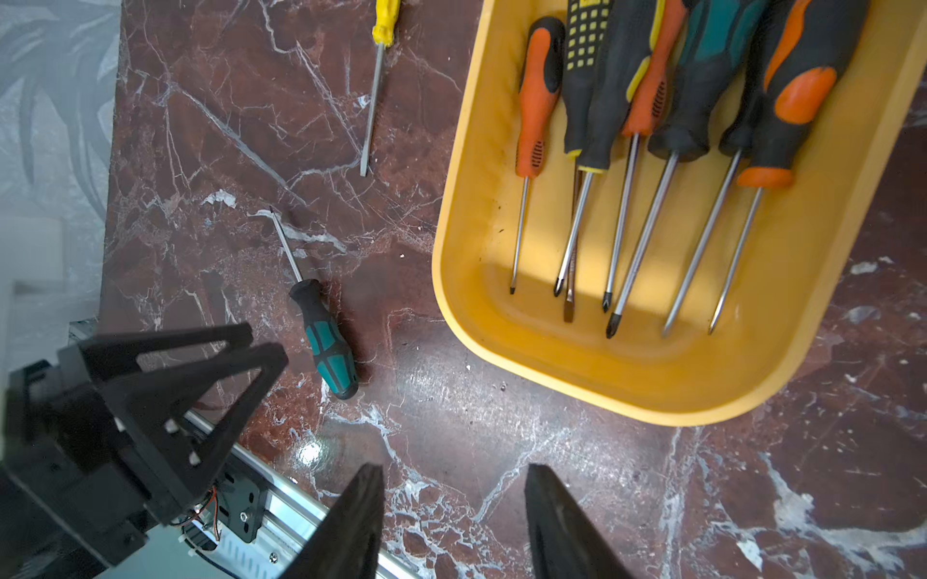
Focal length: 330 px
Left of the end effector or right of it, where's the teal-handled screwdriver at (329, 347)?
left
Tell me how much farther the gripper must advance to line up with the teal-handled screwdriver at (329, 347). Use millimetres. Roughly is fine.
approximately 156 millimeters
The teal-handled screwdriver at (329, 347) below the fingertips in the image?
no
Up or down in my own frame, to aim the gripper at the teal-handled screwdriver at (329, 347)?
down
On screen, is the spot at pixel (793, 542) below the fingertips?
yes
